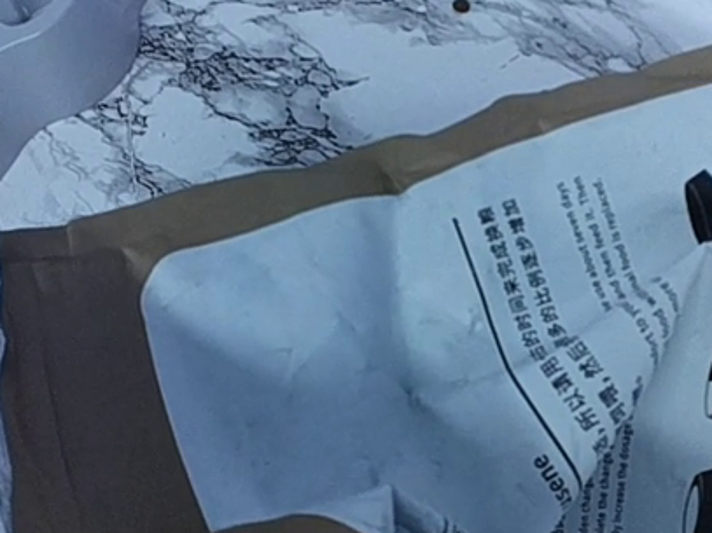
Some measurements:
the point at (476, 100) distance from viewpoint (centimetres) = 27
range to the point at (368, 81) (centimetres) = 28
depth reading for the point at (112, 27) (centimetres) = 27
